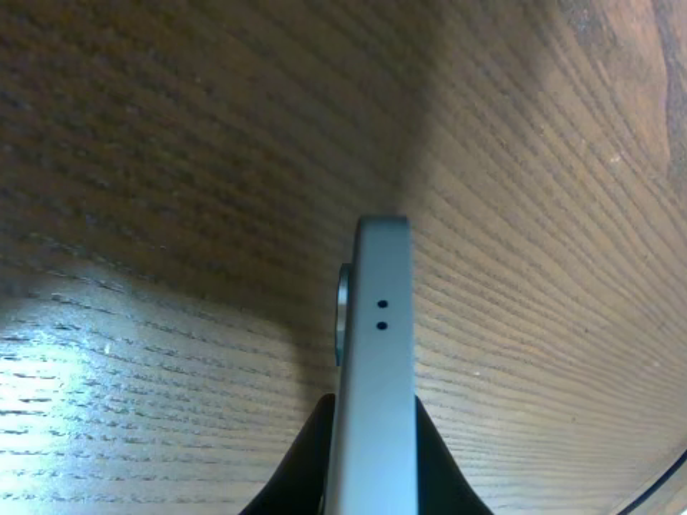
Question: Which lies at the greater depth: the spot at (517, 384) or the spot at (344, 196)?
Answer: the spot at (517, 384)

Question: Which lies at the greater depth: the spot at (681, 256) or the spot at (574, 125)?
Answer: the spot at (681, 256)

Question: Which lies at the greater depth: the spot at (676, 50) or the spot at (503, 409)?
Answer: the spot at (503, 409)

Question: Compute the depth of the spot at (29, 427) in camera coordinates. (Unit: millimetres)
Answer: about 82 mm

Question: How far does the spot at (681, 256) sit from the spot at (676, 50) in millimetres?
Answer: about 97 mm

